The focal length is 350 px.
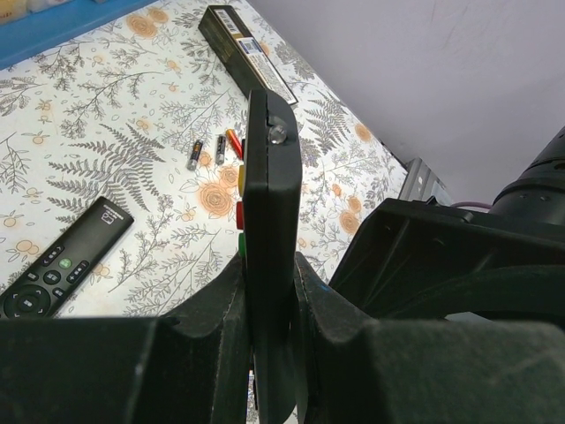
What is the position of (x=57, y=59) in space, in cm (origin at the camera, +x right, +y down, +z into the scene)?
(-24.0, -17.1, 37.7)

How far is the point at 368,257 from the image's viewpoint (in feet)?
0.566

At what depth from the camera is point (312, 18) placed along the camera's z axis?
63.5cm

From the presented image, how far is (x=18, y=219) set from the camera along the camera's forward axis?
296mm

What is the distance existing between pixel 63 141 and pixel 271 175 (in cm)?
35.0

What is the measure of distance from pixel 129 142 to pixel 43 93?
0.309ft

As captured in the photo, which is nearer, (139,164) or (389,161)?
(139,164)

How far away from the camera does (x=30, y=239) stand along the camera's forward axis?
0.295 m

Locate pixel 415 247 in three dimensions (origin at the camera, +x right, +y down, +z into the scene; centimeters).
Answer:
(6.4, 1.5, 15.9)

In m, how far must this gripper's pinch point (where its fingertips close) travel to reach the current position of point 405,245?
0.063

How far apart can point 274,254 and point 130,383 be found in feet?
0.185

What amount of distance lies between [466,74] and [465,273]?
574mm

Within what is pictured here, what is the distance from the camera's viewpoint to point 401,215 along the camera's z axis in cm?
16.3

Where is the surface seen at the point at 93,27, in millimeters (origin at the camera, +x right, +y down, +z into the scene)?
(-221, -227, 415)

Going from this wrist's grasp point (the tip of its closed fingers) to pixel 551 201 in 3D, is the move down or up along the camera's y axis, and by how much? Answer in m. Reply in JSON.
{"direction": "up", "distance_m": 0.024}

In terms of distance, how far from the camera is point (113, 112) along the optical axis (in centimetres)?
38.8

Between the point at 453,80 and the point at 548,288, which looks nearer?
the point at 548,288

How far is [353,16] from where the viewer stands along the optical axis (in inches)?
23.75

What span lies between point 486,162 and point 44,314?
0.734 metres

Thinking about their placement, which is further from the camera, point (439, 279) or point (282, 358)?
point (439, 279)

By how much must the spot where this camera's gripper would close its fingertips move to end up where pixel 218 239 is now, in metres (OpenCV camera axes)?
(-0.064, 0.010, 0.247)

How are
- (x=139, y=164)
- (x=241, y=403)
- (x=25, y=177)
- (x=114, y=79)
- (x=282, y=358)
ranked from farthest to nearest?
(x=114, y=79) > (x=139, y=164) > (x=25, y=177) > (x=282, y=358) > (x=241, y=403)

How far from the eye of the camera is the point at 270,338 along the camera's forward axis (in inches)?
4.03

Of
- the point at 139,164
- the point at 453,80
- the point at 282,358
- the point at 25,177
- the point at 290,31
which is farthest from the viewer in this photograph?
the point at 290,31

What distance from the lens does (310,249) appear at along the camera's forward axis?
46.7 centimetres

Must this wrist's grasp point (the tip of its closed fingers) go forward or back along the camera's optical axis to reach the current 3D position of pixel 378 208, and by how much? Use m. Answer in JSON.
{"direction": "forward", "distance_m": 0.027}

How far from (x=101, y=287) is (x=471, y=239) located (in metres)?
0.298
